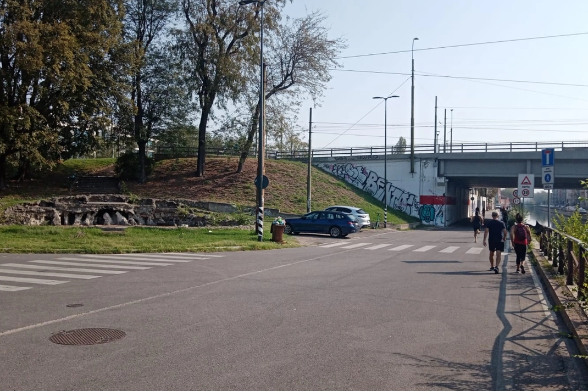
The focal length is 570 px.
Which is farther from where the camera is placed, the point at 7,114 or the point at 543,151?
the point at 7,114

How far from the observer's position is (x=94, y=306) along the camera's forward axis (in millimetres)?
9853

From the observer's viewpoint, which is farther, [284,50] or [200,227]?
[284,50]

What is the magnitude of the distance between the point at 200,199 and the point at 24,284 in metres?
31.8

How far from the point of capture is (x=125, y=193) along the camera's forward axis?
43135 millimetres

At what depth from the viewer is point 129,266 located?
16.0 m

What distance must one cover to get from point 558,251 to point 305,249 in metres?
10.4

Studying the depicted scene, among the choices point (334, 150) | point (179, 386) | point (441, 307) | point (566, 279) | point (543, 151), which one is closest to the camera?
point (179, 386)

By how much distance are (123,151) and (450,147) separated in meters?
30.3

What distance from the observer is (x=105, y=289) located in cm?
1170

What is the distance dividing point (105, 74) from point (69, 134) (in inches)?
192

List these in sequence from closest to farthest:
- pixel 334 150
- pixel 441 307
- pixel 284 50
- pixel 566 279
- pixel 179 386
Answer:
pixel 179 386
pixel 441 307
pixel 566 279
pixel 284 50
pixel 334 150

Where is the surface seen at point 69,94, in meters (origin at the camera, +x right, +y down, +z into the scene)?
(-14.76, -6.67, 37.28)

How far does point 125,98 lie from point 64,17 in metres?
7.26

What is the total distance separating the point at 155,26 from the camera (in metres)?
47.2

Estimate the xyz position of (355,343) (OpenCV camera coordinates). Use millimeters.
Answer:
(817, 1959, 7595)

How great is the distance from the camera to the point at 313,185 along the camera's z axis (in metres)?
50.8

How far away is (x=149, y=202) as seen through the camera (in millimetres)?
35896

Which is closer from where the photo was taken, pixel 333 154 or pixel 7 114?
pixel 7 114

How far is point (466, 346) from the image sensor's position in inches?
302

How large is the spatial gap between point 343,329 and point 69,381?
396cm

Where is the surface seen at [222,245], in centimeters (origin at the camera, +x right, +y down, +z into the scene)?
(-285, 197, 2263)

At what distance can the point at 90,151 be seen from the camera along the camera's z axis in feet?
137
